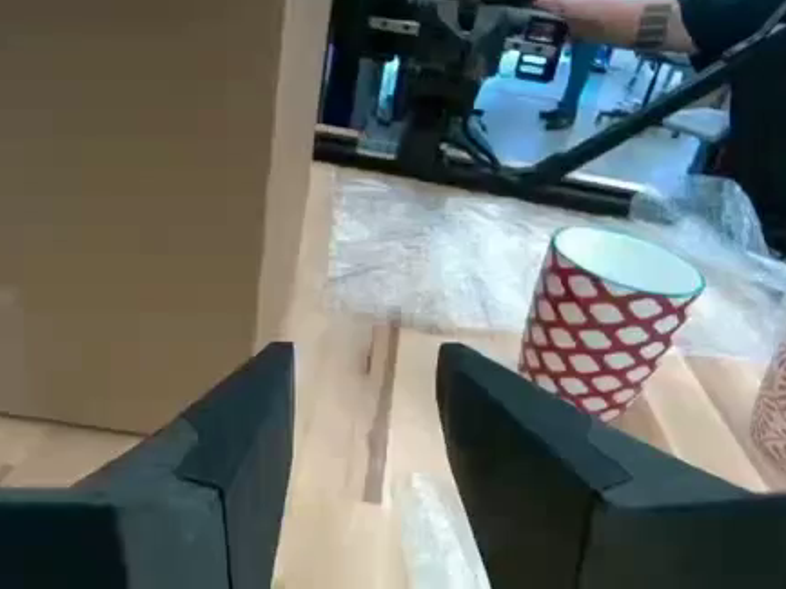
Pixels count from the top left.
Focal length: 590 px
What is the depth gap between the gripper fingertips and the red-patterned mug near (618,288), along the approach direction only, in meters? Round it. ~0.19 meters
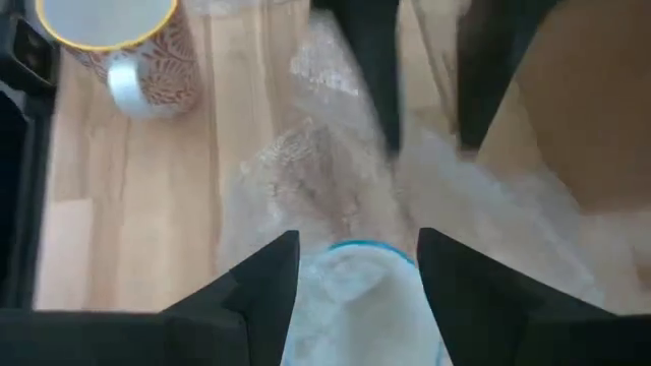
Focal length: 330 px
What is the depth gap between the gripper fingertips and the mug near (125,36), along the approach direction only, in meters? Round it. ~0.13 meters
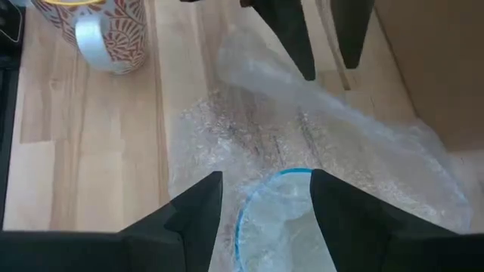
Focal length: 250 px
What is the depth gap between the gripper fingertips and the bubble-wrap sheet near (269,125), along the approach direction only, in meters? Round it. ~0.16 meters
